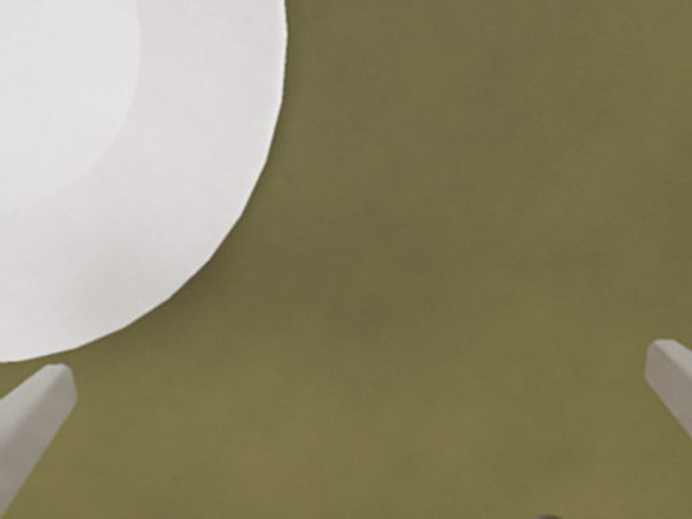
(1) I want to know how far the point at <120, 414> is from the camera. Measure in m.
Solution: Approximately 0.179 m.
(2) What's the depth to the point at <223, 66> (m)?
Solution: The depth is 0.136 m.
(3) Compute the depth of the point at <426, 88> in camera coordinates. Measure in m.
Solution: That's 0.153 m.
